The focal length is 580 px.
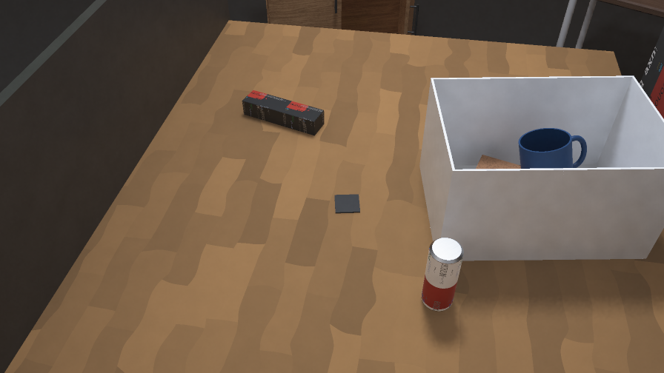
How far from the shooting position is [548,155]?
3.319ft

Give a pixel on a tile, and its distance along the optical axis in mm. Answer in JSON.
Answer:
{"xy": [347, 203], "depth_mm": 1155}

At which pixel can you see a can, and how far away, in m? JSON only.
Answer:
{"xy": [442, 273], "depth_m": 0.900}

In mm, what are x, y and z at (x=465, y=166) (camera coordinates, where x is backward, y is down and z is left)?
(-1232, -42, -282)

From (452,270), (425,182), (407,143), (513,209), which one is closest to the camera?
(452,270)

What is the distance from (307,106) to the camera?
4.359ft

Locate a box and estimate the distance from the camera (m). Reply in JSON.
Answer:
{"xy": [283, 112], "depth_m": 1.314}

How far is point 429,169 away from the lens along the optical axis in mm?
1115

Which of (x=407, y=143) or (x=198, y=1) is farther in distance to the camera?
(x=198, y=1)

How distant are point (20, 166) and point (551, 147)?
0.913 metres

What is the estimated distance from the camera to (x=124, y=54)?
114.4 centimetres

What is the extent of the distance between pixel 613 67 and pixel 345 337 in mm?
1068

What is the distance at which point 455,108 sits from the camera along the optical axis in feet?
3.714

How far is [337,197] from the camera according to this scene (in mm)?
1167

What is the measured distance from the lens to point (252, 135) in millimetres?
1319

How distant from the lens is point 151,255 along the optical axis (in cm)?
106.7

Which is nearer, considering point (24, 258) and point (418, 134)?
point (24, 258)

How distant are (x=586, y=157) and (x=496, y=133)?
0.694 ft

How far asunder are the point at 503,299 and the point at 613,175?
0.882 ft

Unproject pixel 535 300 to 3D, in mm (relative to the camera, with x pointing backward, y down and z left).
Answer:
(-989, 194, -346)
